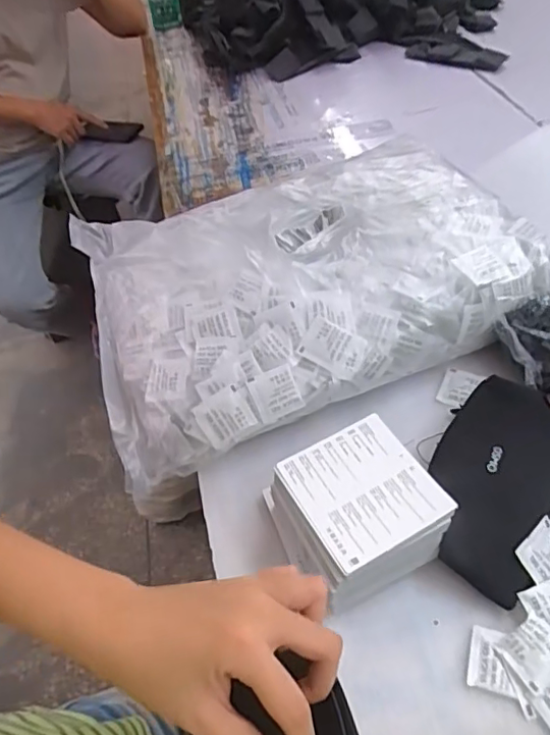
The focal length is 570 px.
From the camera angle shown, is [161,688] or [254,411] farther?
[254,411]

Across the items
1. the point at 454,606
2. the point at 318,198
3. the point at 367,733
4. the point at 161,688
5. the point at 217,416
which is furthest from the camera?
the point at 318,198

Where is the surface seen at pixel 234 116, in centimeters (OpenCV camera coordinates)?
(-7.2, -45.3, 105.0)

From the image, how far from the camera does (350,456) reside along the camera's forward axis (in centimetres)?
43.0

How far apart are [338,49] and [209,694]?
50.38 inches

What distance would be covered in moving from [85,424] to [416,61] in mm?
1214

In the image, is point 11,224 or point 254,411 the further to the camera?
point 11,224

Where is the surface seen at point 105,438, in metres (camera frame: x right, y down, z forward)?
(-0.462, 0.196, 1.589)

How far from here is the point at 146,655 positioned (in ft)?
0.947

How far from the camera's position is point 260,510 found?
1.594 feet

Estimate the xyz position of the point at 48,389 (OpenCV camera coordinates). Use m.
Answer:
(-0.669, 0.067, 1.730)

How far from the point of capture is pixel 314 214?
0.617 meters

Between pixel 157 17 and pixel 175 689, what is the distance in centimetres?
134.8

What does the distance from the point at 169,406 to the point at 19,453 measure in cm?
127.7

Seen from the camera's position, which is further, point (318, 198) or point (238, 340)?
point (318, 198)

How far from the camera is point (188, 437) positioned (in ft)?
1.611

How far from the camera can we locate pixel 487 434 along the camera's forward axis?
45.6 centimetres

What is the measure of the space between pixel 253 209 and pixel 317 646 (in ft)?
1.558

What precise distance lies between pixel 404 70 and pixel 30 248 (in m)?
0.954

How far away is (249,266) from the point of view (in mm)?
540

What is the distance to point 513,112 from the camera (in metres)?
1.001

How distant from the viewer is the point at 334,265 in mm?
539

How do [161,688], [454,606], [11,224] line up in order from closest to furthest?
[161,688] < [454,606] < [11,224]
